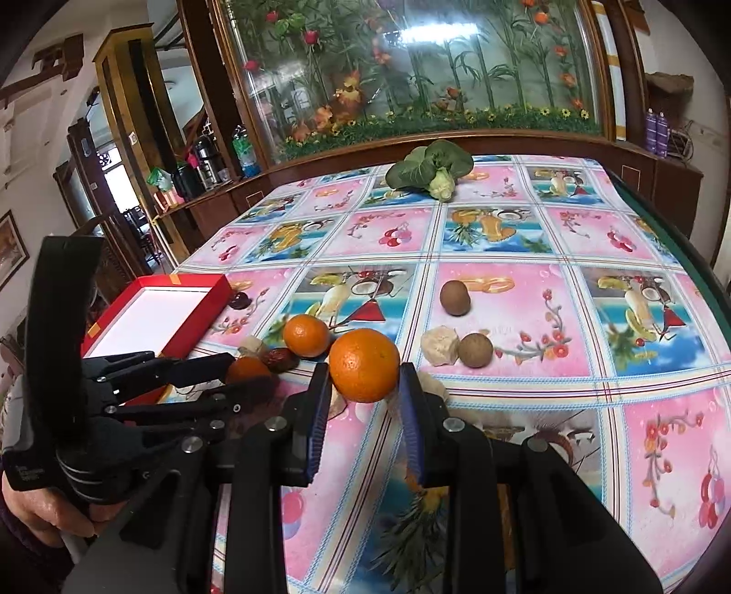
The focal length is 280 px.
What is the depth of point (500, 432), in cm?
13.2
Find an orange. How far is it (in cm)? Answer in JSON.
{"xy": [364, 359], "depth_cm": 10.9}
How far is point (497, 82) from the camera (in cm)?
85.8
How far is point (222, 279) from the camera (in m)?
0.301
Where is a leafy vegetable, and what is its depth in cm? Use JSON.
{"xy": [432, 167], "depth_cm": 37.4}
